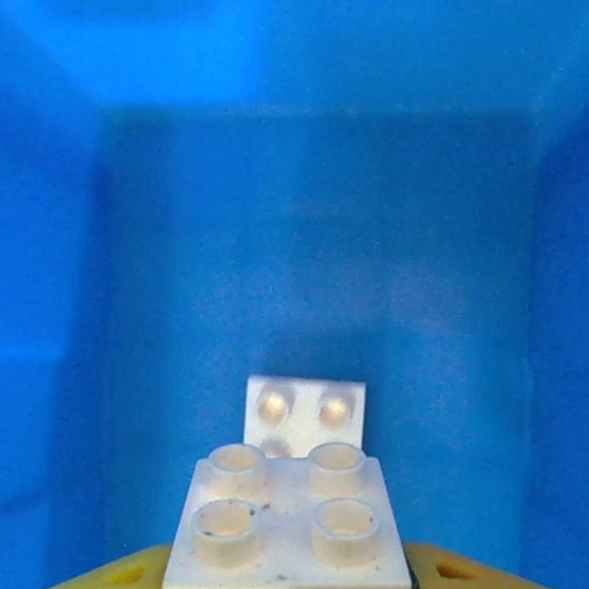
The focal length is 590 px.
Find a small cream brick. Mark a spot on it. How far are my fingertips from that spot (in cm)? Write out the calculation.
Where the fingertips would meet: pixel (291, 580), depth: about 9.3 cm
Small cream brick: pixel (287, 582), depth: about 7.0 cm
Ahead = object depth - fingertip depth = 7.0 - 9.3 = -2.3 cm
Right of the fingertips: about -0.1 cm
Down from the fingertips: about -0.8 cm
Distance = sqrt(ahead^2 + right^2 + down^2) = sqrt((-2.3)^2 + (-0.1)^2 + (-0.8)^2) = 2.4 cm
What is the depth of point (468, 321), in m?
0.169
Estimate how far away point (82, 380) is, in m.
0.170
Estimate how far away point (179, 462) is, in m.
0.181
